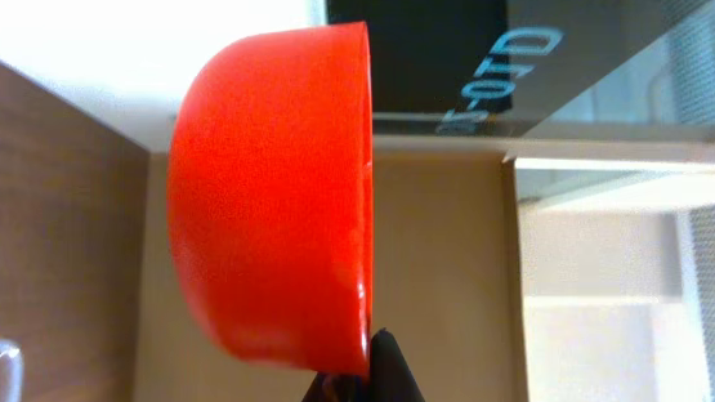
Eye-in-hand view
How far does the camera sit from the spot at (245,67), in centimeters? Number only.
7.9
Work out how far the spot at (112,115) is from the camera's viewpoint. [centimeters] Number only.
69.1
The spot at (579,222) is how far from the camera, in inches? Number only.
65.2
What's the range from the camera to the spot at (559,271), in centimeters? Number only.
162.4
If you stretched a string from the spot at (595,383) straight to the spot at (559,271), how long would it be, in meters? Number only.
0.456
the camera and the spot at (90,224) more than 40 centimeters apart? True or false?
True.
